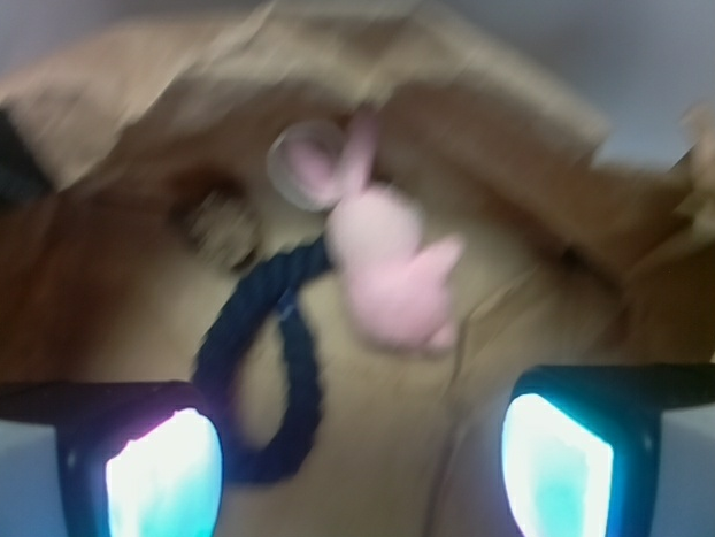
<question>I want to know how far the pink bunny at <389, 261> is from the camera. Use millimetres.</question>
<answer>134 millimetres</answer>
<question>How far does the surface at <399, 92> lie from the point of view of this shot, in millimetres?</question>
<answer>105 millimetres</answer>
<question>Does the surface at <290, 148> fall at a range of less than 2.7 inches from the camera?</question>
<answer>no</answer>
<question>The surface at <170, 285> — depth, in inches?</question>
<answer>6.7 inches</answer>
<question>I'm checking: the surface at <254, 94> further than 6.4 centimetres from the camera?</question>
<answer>yes</answer>
